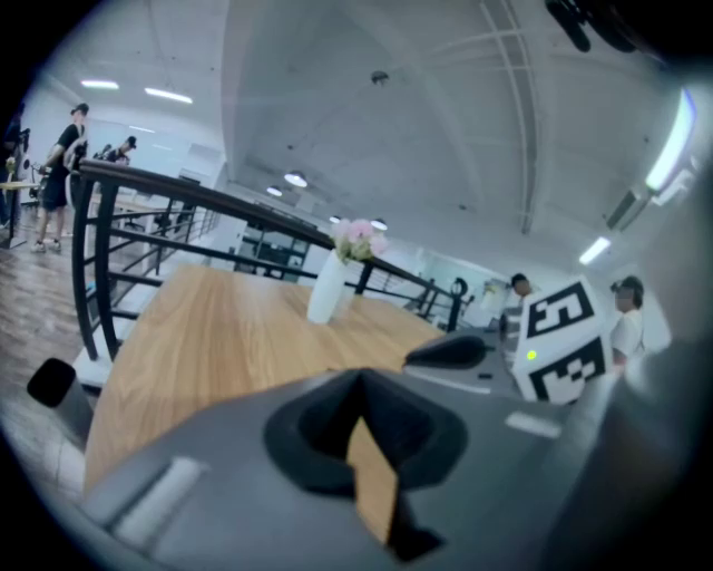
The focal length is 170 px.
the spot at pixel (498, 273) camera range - 4.1 meters.
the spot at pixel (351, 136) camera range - 2.9 meters.
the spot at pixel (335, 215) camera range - 6.4 meters.
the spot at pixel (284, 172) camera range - 4.6 meters.
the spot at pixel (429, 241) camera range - 5.1 meters.
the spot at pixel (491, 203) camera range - 3.4 meters.
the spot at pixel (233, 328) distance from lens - 0.3 meters.
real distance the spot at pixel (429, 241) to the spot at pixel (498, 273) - 2.3 meters.
